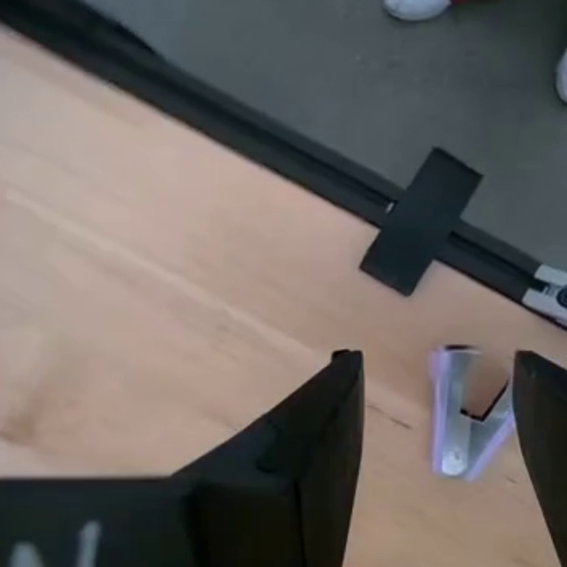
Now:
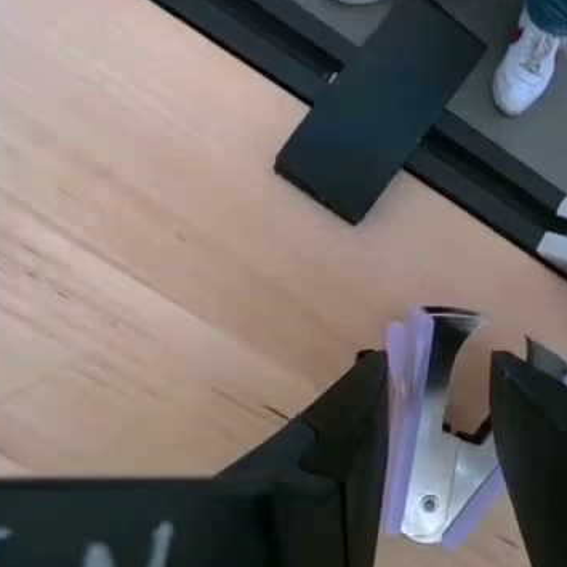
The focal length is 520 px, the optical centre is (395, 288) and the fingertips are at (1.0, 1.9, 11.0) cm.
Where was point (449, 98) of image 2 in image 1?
[460, 212]
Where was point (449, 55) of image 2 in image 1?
[458, 186]
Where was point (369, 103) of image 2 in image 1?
[412, 224]
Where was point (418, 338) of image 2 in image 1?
[444, 364]
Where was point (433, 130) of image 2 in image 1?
[452, 233]
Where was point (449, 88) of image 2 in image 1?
[460, 207]
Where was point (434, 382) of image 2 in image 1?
[453, 386]
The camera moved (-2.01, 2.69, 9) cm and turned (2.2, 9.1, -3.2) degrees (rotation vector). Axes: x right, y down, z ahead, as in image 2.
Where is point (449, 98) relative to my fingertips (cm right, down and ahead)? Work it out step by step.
Same point in image 1: (460, 212)
Lens distortion: small
With the camera's turn undone = (460, 212) rotated by (-2.2, -9.1, 3.2) degrees = (381, 234)
Disparity in y = 234 - 98 = 136 px
Pixels from centre = 234 - 288 = -54 px
Depth = (focal length × move down - pixels from centre × move ahead) / disparity = (520 × 2.69 - (-54) × 9) / 136 = (1398.8 - (-486)) / 136 = 1884.8 / 136 = 13.9 cm
Right of the camera = (x - centre x) × depth / focal length = (449 - 395) × 13.9 / 520 = 1.4 cm
Down from the camera = (y - centre y) × depth / focal length = (98 - 288) × 13.9 / 520 = -5.1 cm
Offset = (right, down, depth) - fingertips = (1.4, -5.1, 13.9) - (1.0, 1.9, 11.0) = (0.4, -7.0, 2.9) cm
Between the fingers? no
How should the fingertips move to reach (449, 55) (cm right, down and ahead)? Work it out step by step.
Same point in image 1: (458, 186)
Lens distortion: small
With the camera's turn undone = (458, 186) rotated by (-2.2, -9.1, 3.2) degrees = (380, 209)
Disparity in y = 209 - 55 = 154 px
Pixels from centre = 209 - 288 = -79 px
Depth = (focal length × move down - pixels from centre × move ahead) / disparity = (520 × 2.69 - (-79) × 9) / 154 = (1398.8 - (-711)) / 154 = 2109.8 / 154 = 13.7 cm
Right of the camera = (x - centre x) × depth / focal length = (449 - 395) × 13.7 / 520 = 1.4 cm
Down from the camera = (y - centre y) × depth / focal length = (55 - 288) × 13.7 / 520 = -6.1 cm
Offset = (right, down, depth) - fingertips = (1.4, -6.1, 13.7) - (1.0, 1.9, 11.0) = (0.4, -8.0, 2.7) cm
Between the fingers? no
